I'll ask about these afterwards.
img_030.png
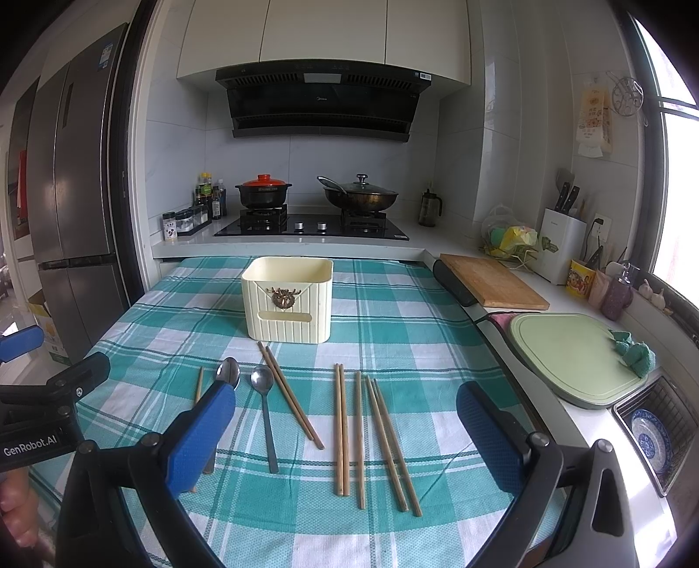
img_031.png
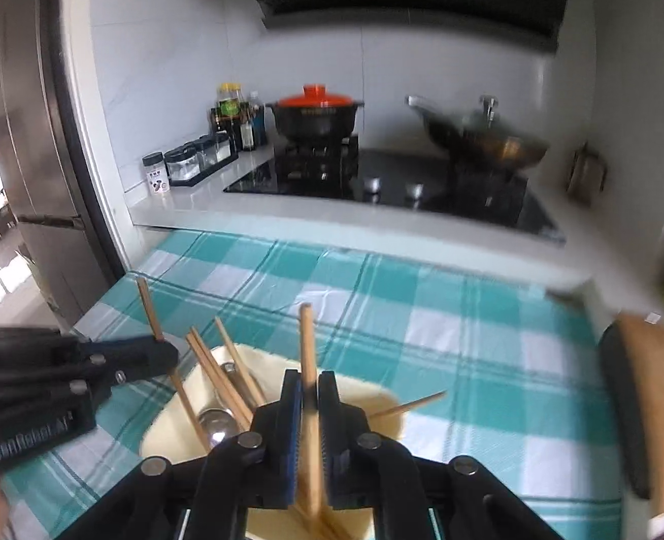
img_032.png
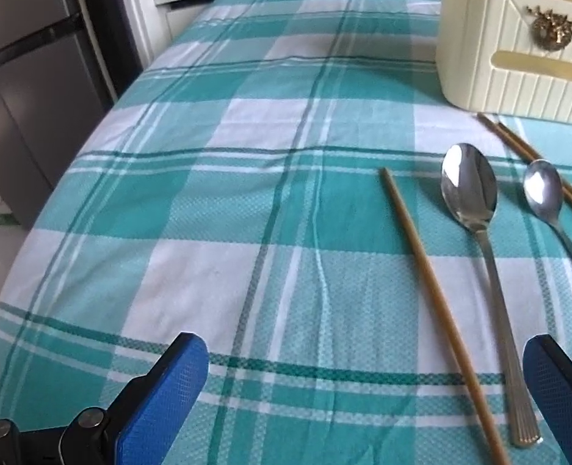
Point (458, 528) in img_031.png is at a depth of two inches.
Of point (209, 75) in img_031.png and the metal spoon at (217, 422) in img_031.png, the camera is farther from point (209, 75) in img_031.png.
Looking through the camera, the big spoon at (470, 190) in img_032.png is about nine inches away.
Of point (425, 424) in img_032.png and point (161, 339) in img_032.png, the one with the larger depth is point (161, 339) in img_032.png.
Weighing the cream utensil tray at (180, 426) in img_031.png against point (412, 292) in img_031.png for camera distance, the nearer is the cream utensil tray at (180, 426) in img_031.png.
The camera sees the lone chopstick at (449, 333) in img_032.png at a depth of seven inches.
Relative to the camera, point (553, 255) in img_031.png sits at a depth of nineteen inches.
